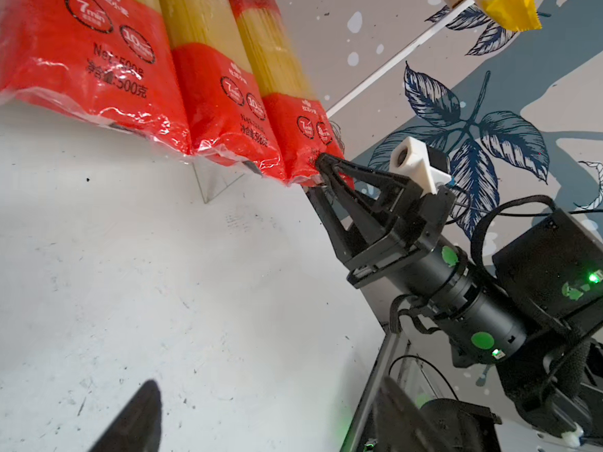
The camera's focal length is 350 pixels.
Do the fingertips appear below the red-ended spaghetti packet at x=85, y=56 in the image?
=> yes
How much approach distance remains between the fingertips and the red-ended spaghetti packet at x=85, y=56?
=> 9.4 centimeters
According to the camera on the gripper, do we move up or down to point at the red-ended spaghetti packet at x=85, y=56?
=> up
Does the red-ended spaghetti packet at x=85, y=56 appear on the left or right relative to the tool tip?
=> left
